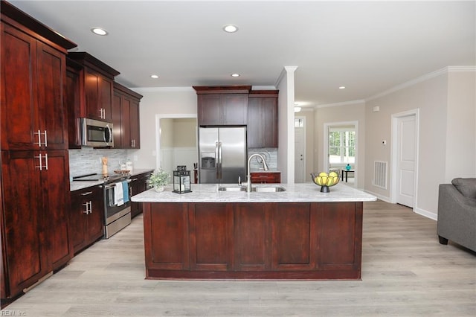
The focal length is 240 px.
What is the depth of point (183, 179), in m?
2.545
